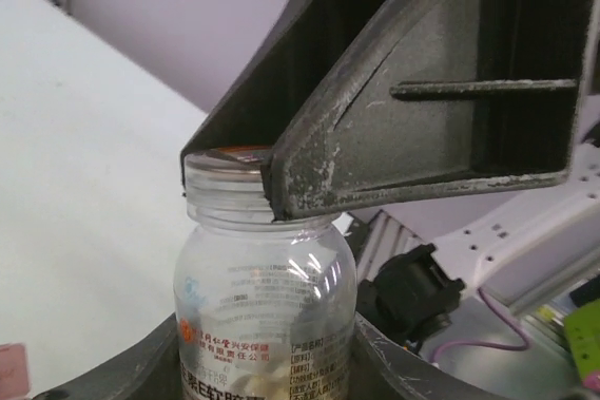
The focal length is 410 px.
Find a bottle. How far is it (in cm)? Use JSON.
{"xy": [265, 287], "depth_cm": 10.0}
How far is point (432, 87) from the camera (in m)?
0.094
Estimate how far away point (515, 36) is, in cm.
10.6
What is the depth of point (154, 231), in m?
0.491
